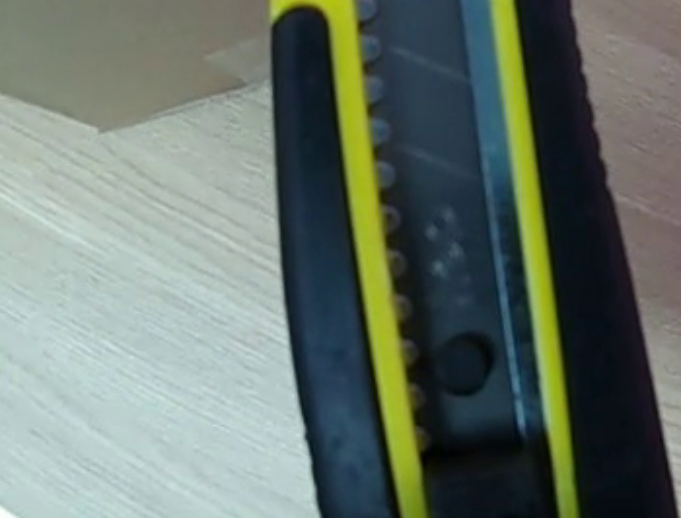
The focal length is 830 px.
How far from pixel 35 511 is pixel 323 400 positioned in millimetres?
233

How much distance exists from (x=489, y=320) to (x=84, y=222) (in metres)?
0.207

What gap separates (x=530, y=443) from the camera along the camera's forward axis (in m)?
0.070

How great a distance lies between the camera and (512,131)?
0.070 m

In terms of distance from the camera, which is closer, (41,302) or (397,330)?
(397,330)

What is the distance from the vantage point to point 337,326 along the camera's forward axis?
0.070 m

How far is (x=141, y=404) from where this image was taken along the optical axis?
0.256m

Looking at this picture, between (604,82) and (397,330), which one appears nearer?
(397,330)

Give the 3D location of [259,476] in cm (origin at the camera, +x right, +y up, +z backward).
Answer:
(-2.8, -6.9, -25.5)

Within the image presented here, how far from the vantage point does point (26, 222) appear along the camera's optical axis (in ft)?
0.840

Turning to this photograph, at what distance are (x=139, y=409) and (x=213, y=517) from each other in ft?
0.137

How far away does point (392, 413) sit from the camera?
69 millimetres

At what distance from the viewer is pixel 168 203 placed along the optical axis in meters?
0.252

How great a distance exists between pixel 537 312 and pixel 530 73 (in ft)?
0.069

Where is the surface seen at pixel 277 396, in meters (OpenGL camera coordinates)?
(-0.021, -0.043, -0.253)

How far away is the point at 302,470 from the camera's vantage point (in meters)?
0.254

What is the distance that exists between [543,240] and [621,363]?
1.3cm

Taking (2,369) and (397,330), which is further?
(2,369)

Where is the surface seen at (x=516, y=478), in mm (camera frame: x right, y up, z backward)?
(15, -19, -68)

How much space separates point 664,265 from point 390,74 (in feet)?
0.639

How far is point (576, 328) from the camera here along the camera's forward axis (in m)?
0.067
